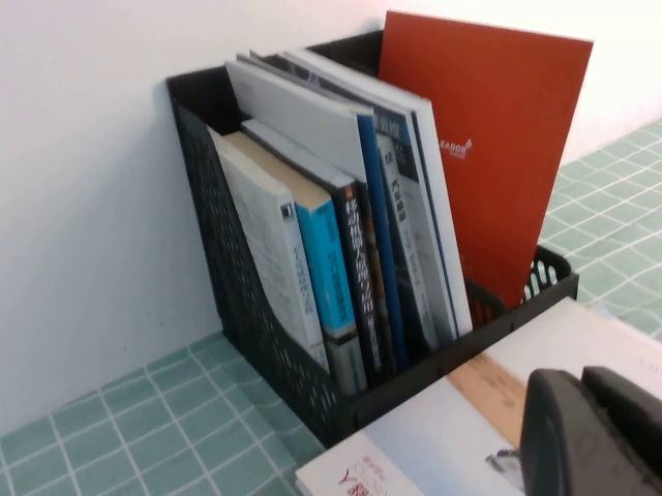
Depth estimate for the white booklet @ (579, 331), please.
Maybe 52.3 cm.
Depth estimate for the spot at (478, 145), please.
Maybe 57.4 cm.
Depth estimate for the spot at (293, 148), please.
Maybe 46.8 cm.
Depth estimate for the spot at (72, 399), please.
Maybe 61.2 cm.
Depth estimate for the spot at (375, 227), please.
Maybe 43.3 cm.
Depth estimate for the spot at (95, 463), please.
Maybe 54.5 cm.
